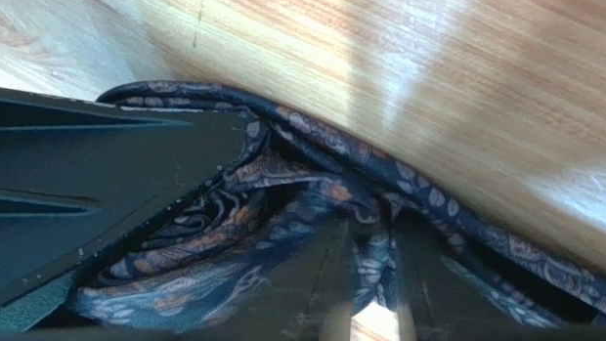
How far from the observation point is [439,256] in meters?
0.109

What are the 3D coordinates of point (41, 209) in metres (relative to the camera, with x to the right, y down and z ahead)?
(-0.052, 0.008, 0.135)

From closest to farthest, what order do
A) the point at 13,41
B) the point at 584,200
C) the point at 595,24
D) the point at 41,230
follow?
the point at 595,24 < the point at 584,200 < the point at 41,230 < the point at 13,41

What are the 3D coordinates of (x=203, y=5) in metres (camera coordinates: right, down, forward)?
(-0.019, -0.033, 0.128)

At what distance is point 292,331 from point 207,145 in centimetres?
6.7

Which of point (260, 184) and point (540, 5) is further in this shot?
point (260, 184)

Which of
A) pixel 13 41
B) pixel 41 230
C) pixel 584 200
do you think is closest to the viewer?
pixel 584 200

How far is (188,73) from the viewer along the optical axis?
156mm

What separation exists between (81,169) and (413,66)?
0.076 m

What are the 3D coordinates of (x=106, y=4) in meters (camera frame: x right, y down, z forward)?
(-0.045, -0.039, 0.152)

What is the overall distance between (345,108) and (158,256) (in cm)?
5.3

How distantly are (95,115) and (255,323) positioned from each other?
0.251ft

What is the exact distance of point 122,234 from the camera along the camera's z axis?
0.430 feet

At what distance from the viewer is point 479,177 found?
11.9 cm

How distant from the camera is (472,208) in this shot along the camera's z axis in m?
0.130

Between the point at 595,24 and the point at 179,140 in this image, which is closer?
the point at 595,24

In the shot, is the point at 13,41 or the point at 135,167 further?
the point at 13,41

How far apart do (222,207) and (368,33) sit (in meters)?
0.056

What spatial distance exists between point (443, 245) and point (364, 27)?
49 mm

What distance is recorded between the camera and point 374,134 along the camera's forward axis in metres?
0.129

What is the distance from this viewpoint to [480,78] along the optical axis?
0.321 feet

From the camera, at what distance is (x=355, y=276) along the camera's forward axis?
0.137 metres

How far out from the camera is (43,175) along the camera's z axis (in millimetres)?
141
